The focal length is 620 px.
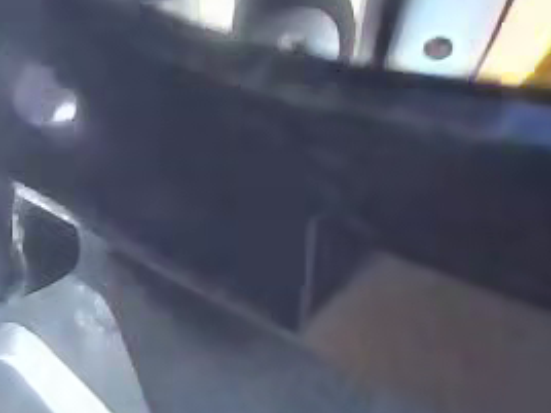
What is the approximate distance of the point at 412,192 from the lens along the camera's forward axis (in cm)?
5.4

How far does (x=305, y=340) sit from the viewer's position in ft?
0.185

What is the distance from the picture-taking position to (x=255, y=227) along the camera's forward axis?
0.057 m

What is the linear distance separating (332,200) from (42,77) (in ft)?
0.097

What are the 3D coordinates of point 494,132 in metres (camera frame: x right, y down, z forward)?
(0.017, -0.006, 0.052)

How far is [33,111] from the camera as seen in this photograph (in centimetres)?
5.8

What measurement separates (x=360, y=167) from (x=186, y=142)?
0.65 inches

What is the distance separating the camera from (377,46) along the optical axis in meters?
0.069

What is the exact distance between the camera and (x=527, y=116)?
5.2 centimetres

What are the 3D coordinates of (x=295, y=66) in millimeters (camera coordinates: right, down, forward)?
(2, -13, 56)

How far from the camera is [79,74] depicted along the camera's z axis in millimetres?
59

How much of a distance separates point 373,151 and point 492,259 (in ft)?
0.043

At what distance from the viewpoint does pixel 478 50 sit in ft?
0.227

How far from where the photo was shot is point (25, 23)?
51mm

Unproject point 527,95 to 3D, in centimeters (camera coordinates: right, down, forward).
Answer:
(2.0, -0.9, 5.2)
